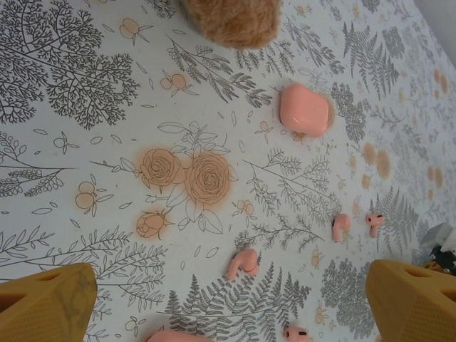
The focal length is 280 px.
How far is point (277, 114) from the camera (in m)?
0.272
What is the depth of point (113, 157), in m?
0.180
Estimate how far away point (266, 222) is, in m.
0.255
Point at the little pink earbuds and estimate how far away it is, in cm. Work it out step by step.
Position in the image: (244, 262)
Opposite edges: (227, 267), (257, 260)
Span in the image = √((257 - 227)² + (267 - 260)²) = 31 px
Physical span ≈ 2.5 cm
Depth = focal length × physical span / span in the image = 280 × 2.5 / 31 = 22.6 cm
